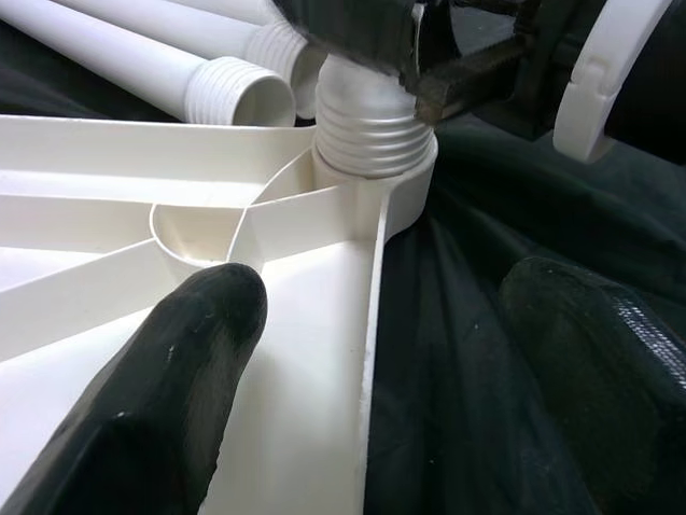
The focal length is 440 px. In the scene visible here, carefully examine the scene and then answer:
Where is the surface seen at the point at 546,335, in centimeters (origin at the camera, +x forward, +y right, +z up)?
(8.0, 3.7, -1.4)

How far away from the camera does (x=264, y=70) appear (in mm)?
228

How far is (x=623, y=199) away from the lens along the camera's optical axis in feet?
0.63

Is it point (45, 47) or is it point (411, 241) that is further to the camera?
point (45, 47)

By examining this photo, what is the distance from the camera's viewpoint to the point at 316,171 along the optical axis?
188 millimetres

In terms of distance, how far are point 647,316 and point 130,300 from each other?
6.34 inches

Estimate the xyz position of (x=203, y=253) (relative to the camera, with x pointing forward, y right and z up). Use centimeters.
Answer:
(18.7, -6.0, 0.2)

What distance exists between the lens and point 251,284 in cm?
9.2

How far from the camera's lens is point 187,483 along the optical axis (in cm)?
6.3

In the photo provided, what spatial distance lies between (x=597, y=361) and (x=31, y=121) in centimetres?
24.7

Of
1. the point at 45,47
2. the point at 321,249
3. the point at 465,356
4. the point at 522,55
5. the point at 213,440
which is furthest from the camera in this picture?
the point at 45,47

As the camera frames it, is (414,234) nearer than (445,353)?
No

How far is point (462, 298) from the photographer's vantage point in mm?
167

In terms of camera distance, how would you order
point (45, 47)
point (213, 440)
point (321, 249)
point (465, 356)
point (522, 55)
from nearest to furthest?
point (213, 440), point (522, 55), point (465, 356), point (321, 249), point (45, 47)

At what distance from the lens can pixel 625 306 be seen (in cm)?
6.8

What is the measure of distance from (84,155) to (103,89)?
0.261ft

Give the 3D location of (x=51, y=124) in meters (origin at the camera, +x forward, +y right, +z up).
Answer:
(0.208, -0.138, 0.063)

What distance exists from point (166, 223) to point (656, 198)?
211 millimetres

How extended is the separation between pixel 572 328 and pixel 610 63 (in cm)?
6.6

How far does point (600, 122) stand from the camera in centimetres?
10.8

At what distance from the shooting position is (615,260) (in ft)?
0.58

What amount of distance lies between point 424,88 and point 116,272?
12.0 cm
